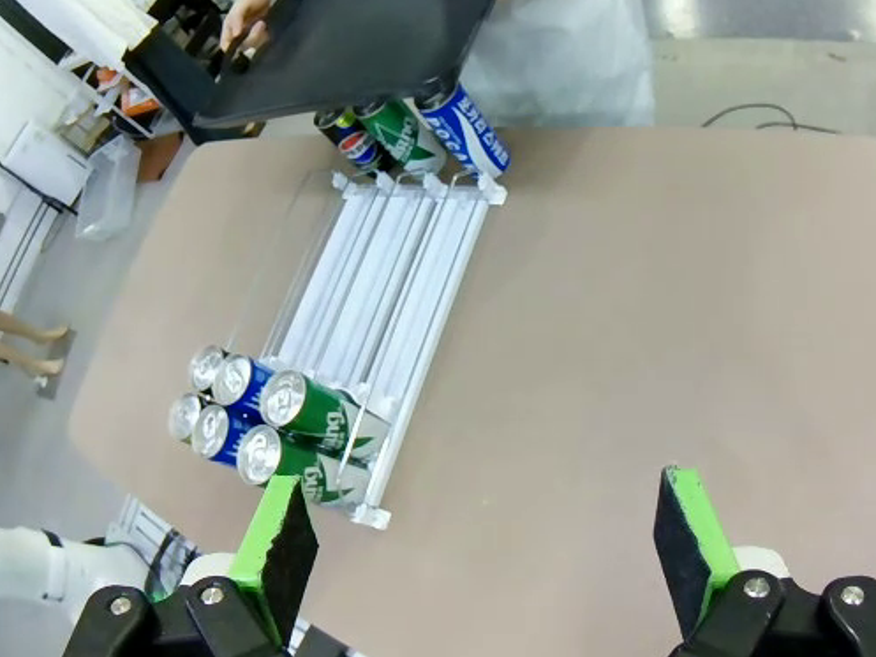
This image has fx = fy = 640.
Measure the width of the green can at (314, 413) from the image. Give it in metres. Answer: ~0.050 m
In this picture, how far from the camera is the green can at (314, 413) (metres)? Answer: ~0.525 m
